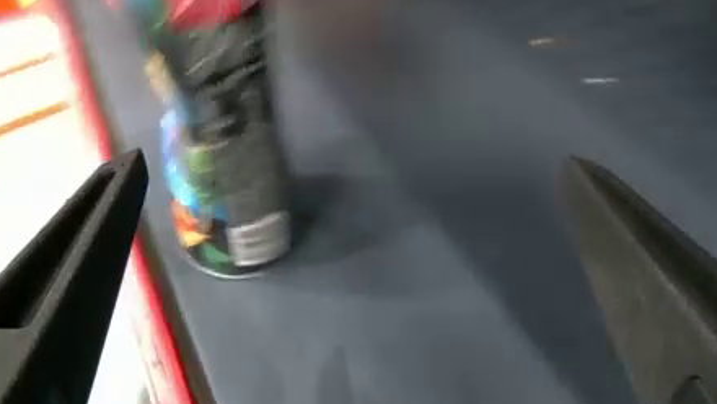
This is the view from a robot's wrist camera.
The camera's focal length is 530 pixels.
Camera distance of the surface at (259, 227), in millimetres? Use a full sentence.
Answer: The photo places the surface at (259, 227) at a depth of 250 mm.
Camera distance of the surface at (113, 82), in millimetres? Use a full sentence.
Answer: The photo places the surface at (113, 82) at a depth of 357 mm.
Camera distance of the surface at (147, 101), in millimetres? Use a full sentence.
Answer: The photo places the surface at (147, 101) at a depth of 347 mm.
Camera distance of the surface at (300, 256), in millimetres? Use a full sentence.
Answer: The photo places the surface at (300, 256) at a depth of 283 mm.
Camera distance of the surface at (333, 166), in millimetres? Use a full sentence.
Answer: The photo places the surface at (333, 166) at a depth of 323 mm.
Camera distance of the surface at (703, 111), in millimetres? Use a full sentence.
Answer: The photo places the surface at (703, 111) at a depth of 346 mm.
